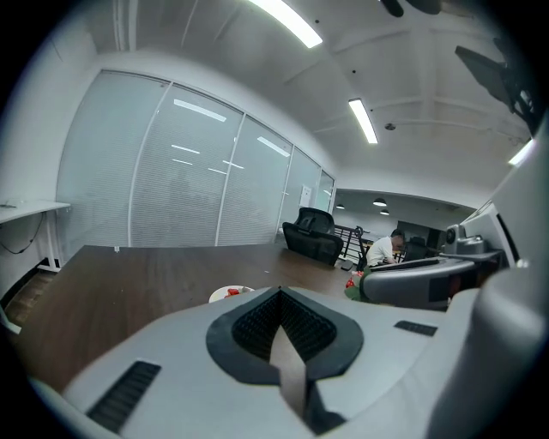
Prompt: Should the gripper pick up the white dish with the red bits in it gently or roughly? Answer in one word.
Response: Gently

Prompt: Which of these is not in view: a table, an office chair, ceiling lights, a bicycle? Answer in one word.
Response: Bicycle

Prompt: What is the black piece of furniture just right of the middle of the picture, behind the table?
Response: It is a black office chair.

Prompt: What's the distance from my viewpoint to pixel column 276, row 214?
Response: ~2.28 m

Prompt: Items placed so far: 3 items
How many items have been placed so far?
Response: 3 items

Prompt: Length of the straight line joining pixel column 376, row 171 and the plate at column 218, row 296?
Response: ~4.00 m

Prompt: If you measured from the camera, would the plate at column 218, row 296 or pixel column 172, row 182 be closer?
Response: the plate at column 218, row 296

